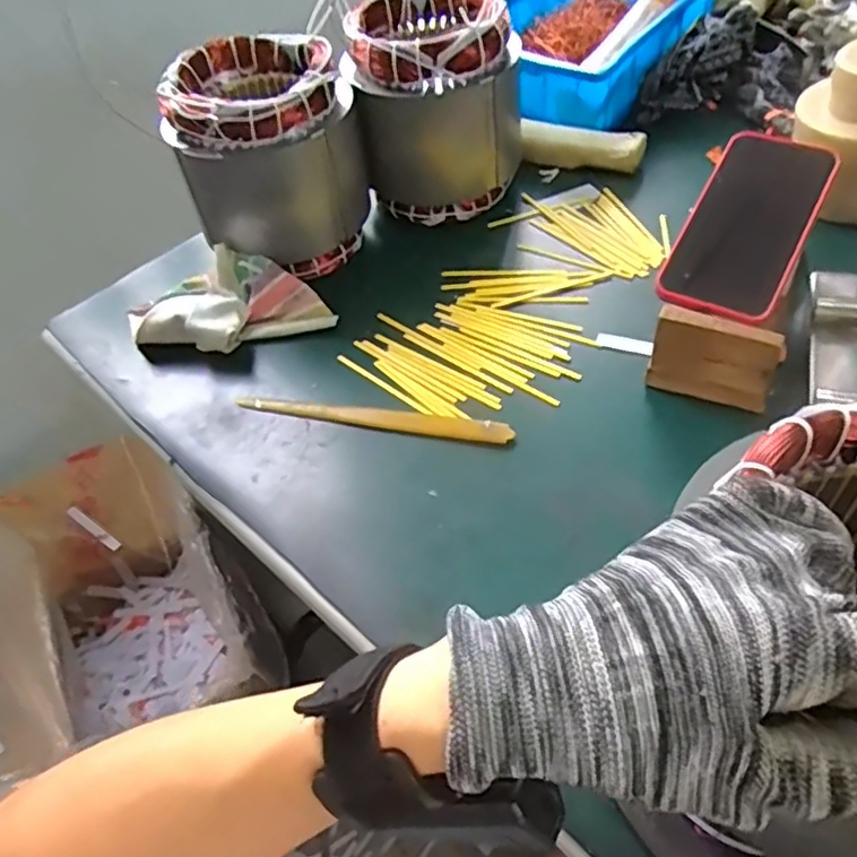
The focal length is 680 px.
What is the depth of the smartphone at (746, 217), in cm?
49.7
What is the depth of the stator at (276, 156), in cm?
60.6
